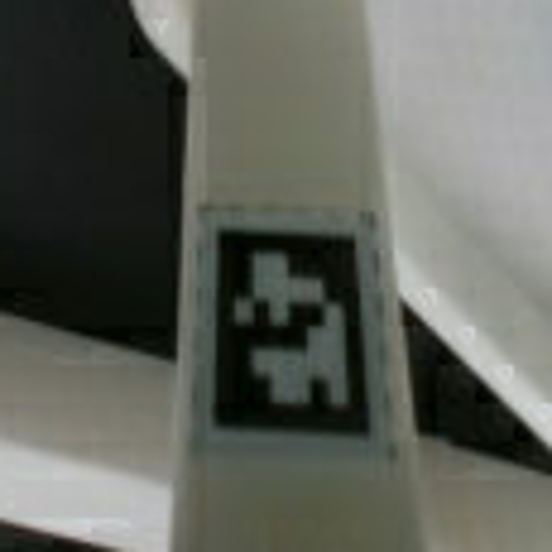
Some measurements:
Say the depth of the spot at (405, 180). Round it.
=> 21 cm.
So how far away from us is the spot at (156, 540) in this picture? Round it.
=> 23 cm.
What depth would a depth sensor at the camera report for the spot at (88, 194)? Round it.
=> 22 cm.
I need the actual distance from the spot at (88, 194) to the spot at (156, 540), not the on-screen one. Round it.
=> 6 cm.
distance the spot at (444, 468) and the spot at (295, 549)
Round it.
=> 17 cm.
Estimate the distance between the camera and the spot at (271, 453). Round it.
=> 9 cm.
